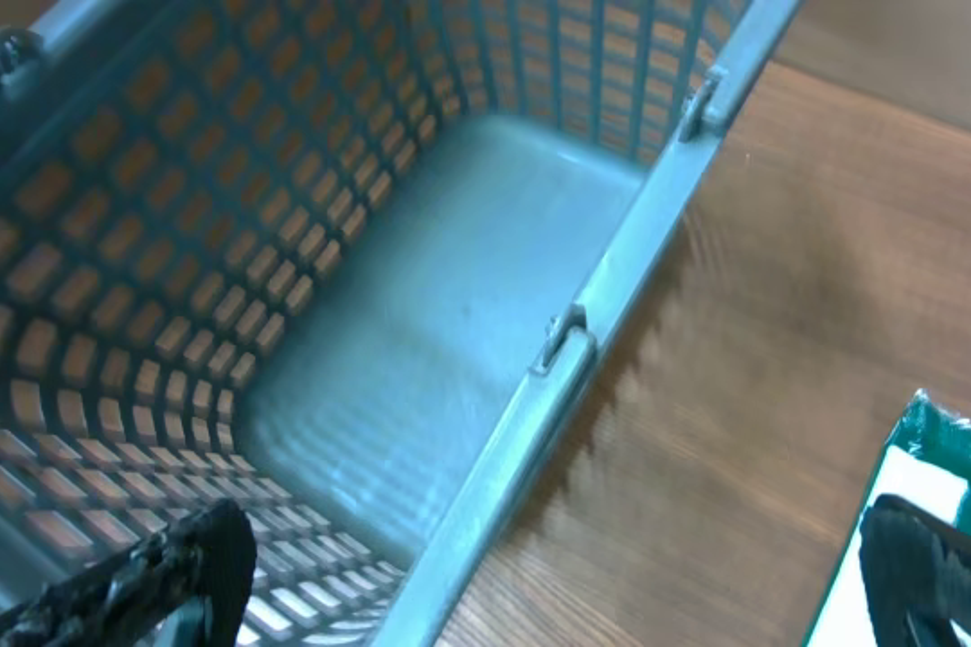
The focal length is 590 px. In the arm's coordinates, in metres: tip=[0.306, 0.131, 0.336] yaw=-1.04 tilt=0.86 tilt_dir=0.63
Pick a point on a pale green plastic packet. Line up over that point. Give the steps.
Pale green plastic packet: at (950, 466)
Going straight down, the gripper lands at: (607, 562)
Gap right in the image ≈ 0.247 m
Gap up in the image ≈ 0.065 m
Image right, in the arm's axes = (cos(yaw), sin(yaw)) = (cos(-1.04), sin(-1.04)) = (0.506, -0.862)
Image up, in the arm's axes = (-sin(yaw), cos(yaw)) = (0.862, 0.506)
Move = gap right × image right + gap up × image up = 0.247 × (0.506, -0.862) + 0.065 × (0.862, 0.506) = (0.181, -0.180) m
New position = tip + move = (0.306, 0.131) + (0.181, -0.180) = (0.487, -0.049) m
Length of the move = √(0.181² + (-0.180)²) = 0.255 m
Already lined up (within 0.02 m)? 0.255 ≥ 0.02, so no
